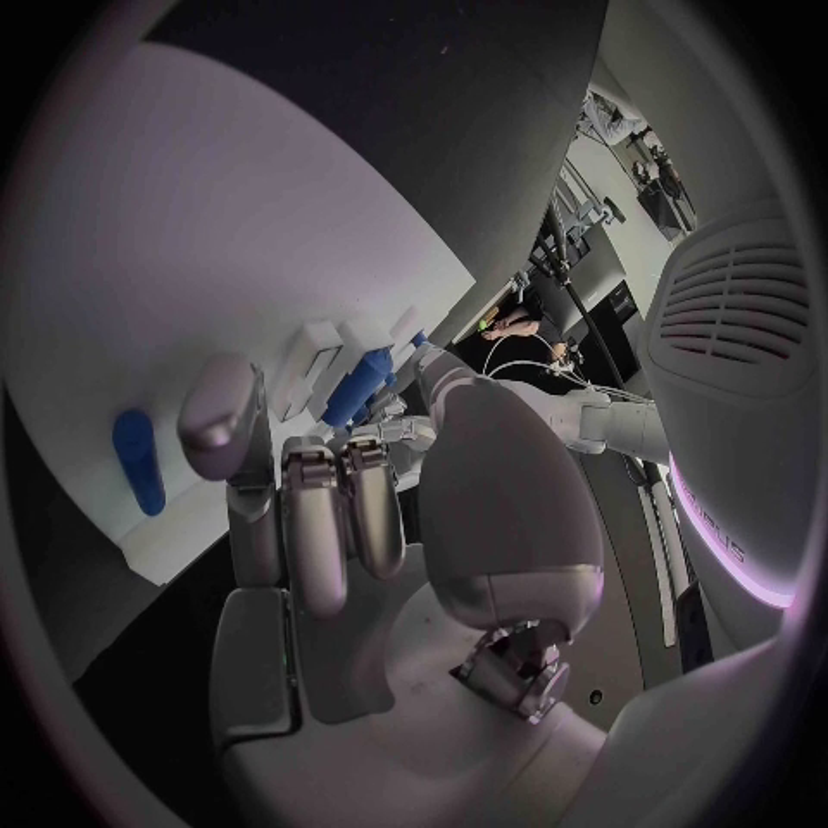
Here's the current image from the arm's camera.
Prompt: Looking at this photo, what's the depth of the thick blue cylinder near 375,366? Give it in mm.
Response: 142 millimetres.

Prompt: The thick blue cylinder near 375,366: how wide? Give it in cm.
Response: 1.9 centimetres.

